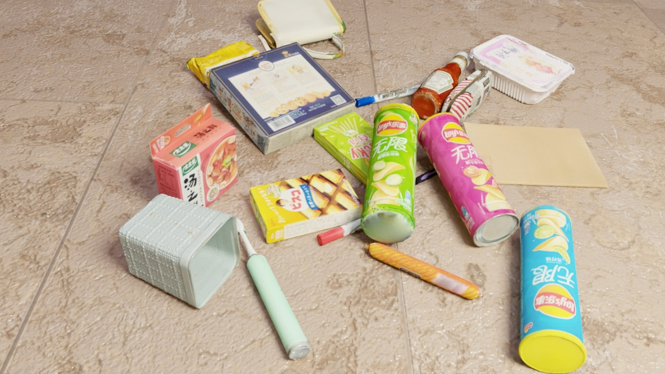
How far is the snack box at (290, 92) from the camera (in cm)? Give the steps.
Edge pixels: (209, 71), (355, 108)
Actual span across the view ≈ 25.4 cm
Span in pixels = sqrt((355 - 209)^2 + (108 - 71)^2) = 151 px
Focal length ≈ 580 px
Depth = focal length * actual span / span in pixels = 580 * 25.4 / 151 = 97.6 cm
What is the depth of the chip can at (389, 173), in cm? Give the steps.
Edge pixels: (392, 103), (387, 244)
Actual span across the view ≈ 19.9 cm
Span in pixels = sqrt((392 - 387)^2 + (244 - 103)^2) = 141 px
Depth = focal length * actual span / span in pixels = 580 * 19.9 / 141 = 81.9 cm
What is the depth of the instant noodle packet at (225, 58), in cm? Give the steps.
Edge pixels: (198, 79), (249, 43)
Actual span across the view ≈ 11.6 cm
Span in pixels = sqrt((249 - 198)^2 + (79 - 43)^2) = 62 px
Depth = focal length * actual span / span in pixels = 580 * 11.6 / 62 = 108.5 cm
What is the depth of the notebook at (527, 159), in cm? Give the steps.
Edge pixels: (465, 122), (607, 186)
Actual span across the view ≈ 25.8 cm
Span in pixels = sqrt((607 - 465)^2 + (186 - 122)^2) = 156 px
Depth = focal length * actual span / span in pixels = 580 * 25.8 / 156 = 95.9 cm
